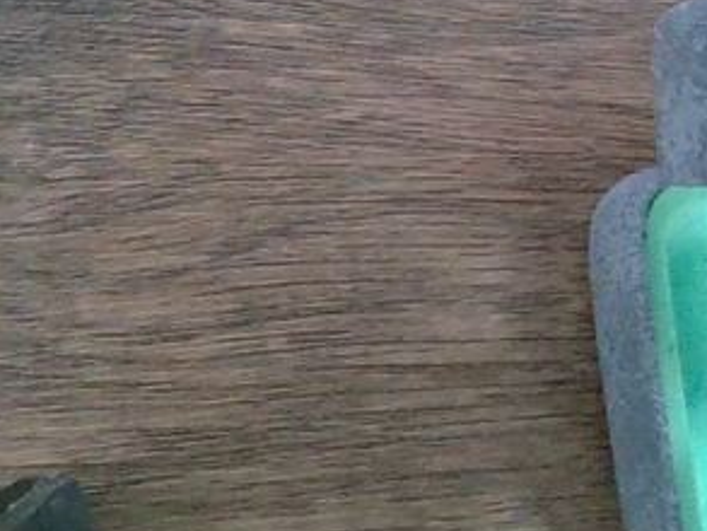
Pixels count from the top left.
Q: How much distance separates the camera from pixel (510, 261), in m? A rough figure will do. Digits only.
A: 0.11
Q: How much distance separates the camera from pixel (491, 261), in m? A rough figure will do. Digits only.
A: 0.11
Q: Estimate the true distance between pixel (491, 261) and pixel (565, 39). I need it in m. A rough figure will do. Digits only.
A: 0.03
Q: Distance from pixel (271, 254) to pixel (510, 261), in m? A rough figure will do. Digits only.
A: 0.03
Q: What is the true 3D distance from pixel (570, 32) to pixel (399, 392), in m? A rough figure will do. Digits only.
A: 0.05
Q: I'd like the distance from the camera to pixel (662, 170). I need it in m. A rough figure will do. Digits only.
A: 0.09
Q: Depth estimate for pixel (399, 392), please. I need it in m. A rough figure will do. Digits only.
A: 0.11
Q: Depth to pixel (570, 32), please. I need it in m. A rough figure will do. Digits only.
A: 0.11
